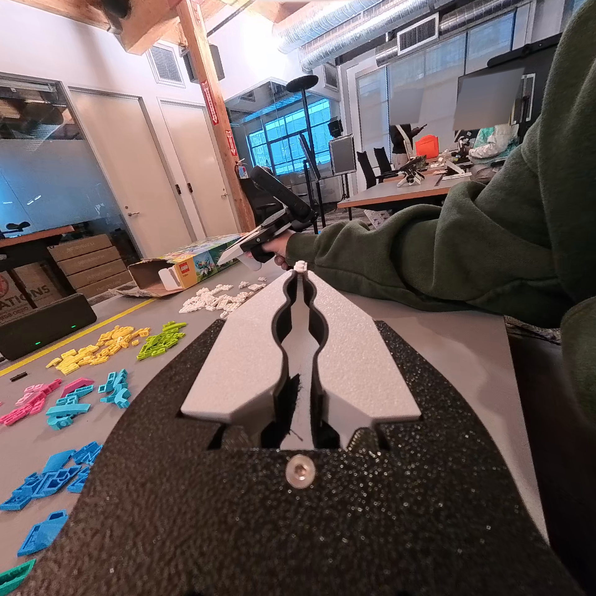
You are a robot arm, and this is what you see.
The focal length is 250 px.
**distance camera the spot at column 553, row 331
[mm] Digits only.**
242

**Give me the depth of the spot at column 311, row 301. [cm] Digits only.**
10.6

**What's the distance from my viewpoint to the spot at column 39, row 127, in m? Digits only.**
2.829

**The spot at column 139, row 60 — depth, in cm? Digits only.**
357.5

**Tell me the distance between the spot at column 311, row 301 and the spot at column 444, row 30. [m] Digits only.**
6.848

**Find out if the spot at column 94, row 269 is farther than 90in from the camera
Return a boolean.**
True

